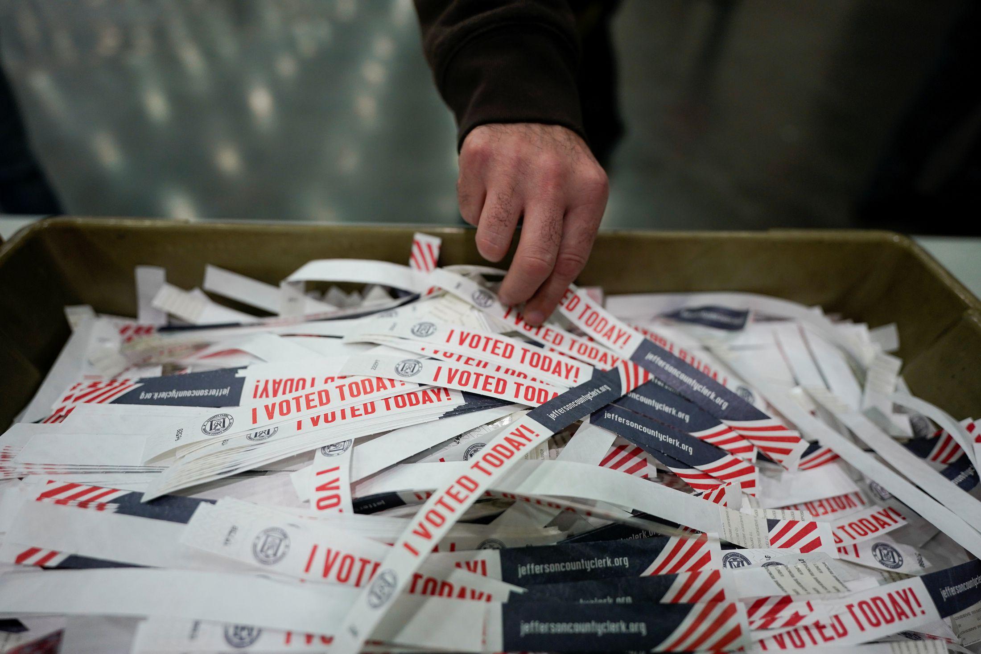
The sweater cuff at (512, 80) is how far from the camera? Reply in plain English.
Around 0.397 m.

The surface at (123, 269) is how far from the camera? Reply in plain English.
Around 0.468 m.

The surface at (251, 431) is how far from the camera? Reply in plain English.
Around 0.352 m.

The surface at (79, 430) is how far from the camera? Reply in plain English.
Around 0.358 m.

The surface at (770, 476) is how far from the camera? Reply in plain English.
Around 0.399 m.

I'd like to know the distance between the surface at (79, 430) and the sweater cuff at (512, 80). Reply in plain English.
0.352 m

